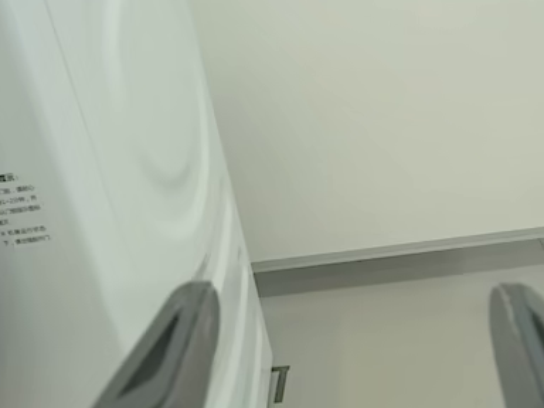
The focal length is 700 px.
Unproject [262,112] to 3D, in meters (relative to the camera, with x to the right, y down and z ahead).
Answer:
(-0.012, -0.131, 1.060)

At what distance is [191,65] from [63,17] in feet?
1.155

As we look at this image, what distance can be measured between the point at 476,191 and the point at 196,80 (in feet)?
1.594

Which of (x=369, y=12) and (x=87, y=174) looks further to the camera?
(x=369, y=12)

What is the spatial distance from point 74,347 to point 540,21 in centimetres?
77.9

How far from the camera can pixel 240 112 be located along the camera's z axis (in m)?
1.064

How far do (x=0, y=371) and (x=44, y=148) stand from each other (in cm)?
16.4

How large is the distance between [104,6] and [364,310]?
2.340 ft

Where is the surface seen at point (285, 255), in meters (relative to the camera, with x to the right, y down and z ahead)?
(0.023, 0.085, 1.150)

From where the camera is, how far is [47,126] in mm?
422

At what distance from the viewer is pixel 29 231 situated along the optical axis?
0.441 metres

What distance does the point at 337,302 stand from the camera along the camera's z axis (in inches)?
46.13

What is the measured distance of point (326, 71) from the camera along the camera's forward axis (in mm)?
1026

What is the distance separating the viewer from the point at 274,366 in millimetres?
1026

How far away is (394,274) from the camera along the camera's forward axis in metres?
1.216

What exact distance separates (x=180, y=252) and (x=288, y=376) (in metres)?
0.430

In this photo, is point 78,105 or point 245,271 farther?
point 245,271

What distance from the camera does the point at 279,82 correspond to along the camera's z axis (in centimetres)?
104.0

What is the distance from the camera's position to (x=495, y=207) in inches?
42.32

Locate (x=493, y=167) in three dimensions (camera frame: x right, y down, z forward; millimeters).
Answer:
(333, -54, 1049)
